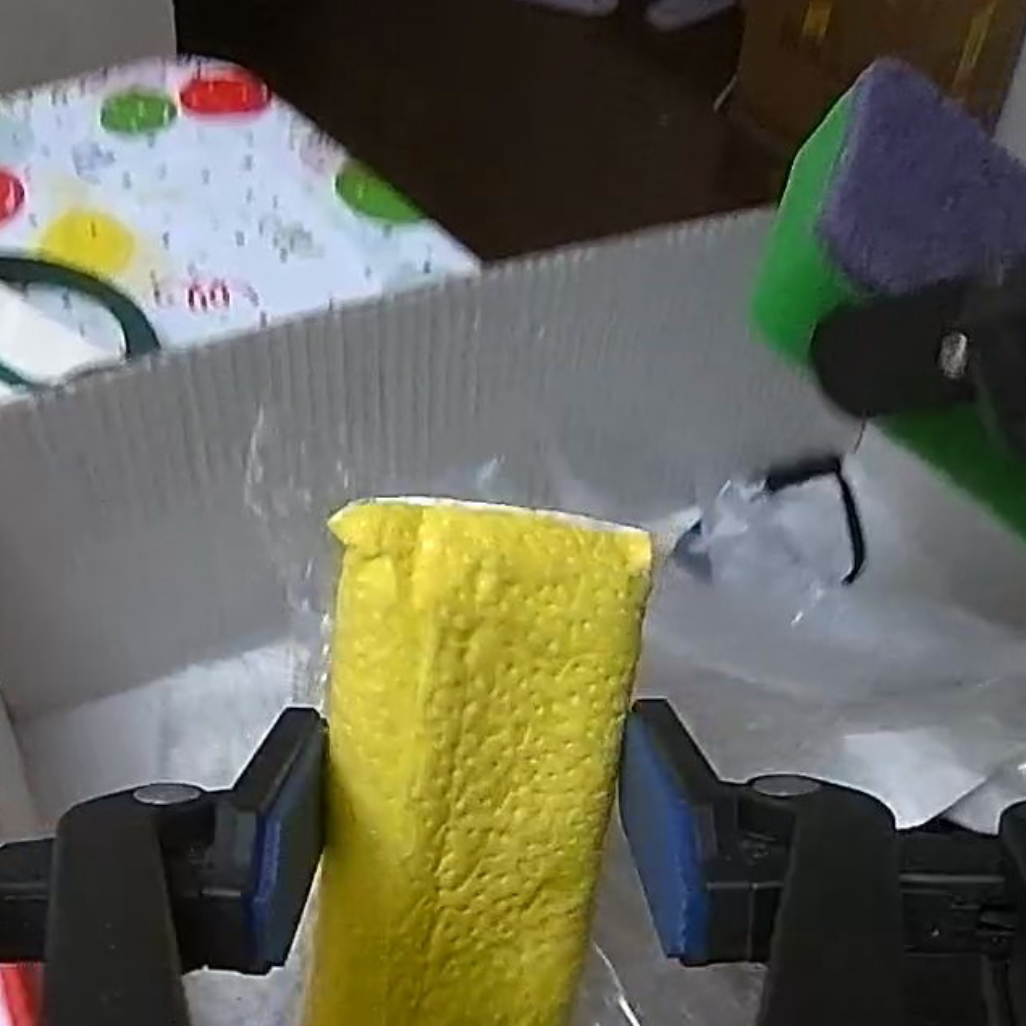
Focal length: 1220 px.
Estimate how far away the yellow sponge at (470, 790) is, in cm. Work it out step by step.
True size ≈ 3.2 cm
Endpoints: (330, 781), (613, 800)
Size in pixels = √((613 − 330)² + (800 − 781)²) = 284 px
Depth = focal length × true size / size in pixels = 1220 × 3.2 / 284 = 13.7 cm
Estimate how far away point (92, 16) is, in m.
1.191
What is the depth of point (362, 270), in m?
0.427
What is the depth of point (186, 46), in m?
1.997
